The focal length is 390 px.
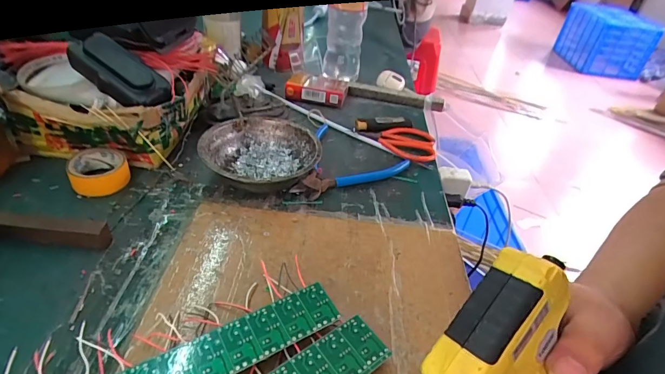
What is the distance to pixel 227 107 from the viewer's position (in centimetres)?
51.9

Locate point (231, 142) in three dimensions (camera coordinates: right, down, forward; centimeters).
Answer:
(-11.8, -5.2, 45.7)

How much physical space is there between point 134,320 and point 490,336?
24.7 cm

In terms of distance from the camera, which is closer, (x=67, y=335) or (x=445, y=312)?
(x=67, y=335)

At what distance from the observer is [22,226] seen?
1.064 feet

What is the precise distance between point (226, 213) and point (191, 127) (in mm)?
171

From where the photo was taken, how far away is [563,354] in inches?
8.19

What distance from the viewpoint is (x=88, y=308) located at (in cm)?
29.5

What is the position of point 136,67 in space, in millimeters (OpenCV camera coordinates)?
(-205, -125, 409)

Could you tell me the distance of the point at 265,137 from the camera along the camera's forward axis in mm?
475

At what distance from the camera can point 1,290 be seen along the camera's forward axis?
0.299 m

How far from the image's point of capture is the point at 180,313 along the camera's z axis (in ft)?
0.966

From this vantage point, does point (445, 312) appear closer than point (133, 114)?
Yes

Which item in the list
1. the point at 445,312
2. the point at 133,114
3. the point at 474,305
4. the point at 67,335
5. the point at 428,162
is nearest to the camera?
the point at 474,305

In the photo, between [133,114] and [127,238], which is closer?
[127,238]

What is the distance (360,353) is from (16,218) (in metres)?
0.304

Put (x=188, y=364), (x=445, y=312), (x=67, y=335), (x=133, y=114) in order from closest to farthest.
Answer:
(x=188, y=364) < (x=67, y=335) < (x=445, y=312) < (x=133, y=114)

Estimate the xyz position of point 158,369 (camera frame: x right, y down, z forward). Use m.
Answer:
(-0.110, 0.116, 0.247)

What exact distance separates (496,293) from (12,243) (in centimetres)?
37.8

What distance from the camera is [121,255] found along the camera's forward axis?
13.25 inches

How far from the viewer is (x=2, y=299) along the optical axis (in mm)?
293

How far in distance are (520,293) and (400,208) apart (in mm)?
246

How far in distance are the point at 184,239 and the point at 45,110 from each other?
20.0cm
